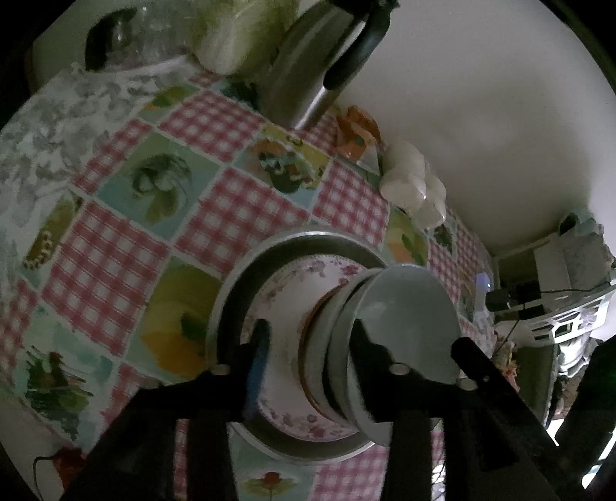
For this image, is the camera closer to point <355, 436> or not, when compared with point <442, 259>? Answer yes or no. Yes.
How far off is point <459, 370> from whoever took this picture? The picture puts point <459, 370> at a depth of 13.7 centimeters.
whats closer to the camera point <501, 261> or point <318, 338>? Between point <501, 261> and point <318, 338>, the one that comes first in depth is point <318, 338>.
